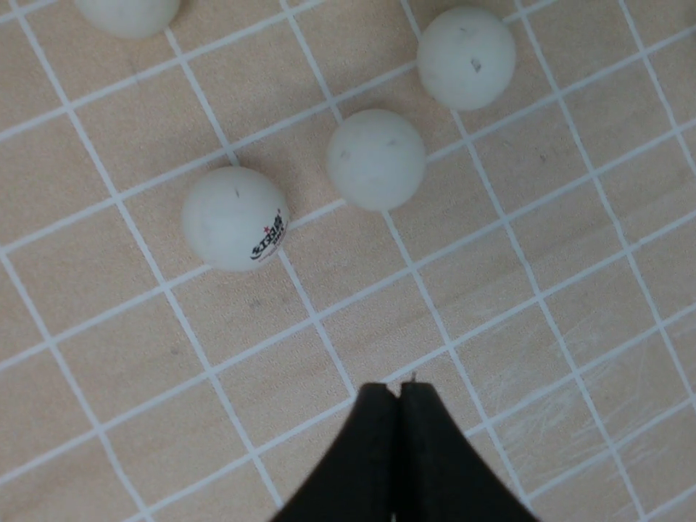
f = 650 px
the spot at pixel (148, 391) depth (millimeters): 269
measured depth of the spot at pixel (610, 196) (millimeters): 299
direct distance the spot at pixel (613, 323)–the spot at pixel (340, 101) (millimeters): 161
